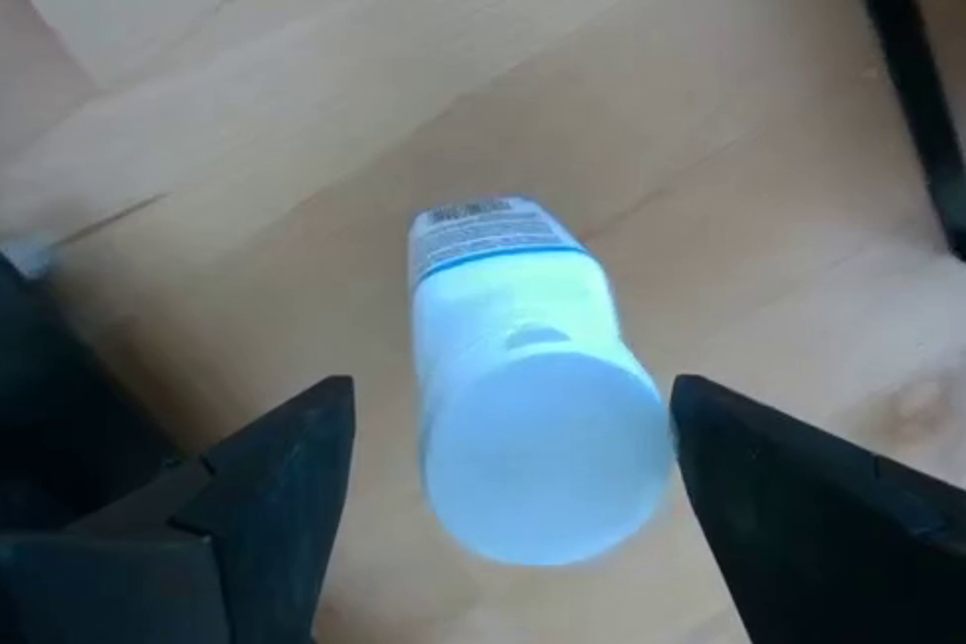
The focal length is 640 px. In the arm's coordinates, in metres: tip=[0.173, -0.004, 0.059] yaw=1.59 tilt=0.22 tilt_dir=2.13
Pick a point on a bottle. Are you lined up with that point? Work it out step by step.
Bottle: pixel (547, 434)
Going straight down, the gripper lands at: (508, 405)
Offset right in the image ≈ 0.001 m
Offset up in the image ≈ 0.002 m
Image right, in the arm's axes = (cos(yaw), sin(yaw)) = (cos(1.59), sin(1.59)) = (-0.019, 1.000)
Image up, in the arm's axes = (-sin(yaw), cos(yaw)) = (-1.000, -0.019)
Move = offset right · image right + offset up · image up = 0.001 · (-0.019, 1.000) + 0.002 · (-1.000, -0.019) = (-0.002, 0.001) m
Target = tip + move = (0.173, -0.004) + (-0.002, 0.001) = (0.171, -0.003) m
Length of the move = √((-0.002)² + 0.001²) = 0.002 m
Lined up (within 0.02 m)? 0.002 < 0.02, so yes
